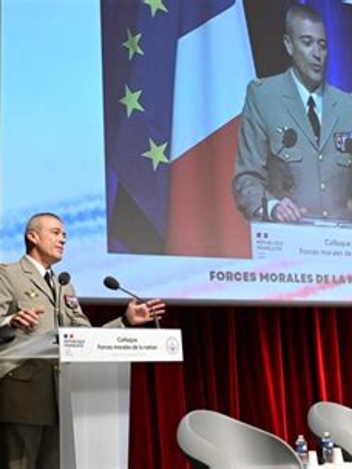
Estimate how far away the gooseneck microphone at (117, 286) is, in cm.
263.1
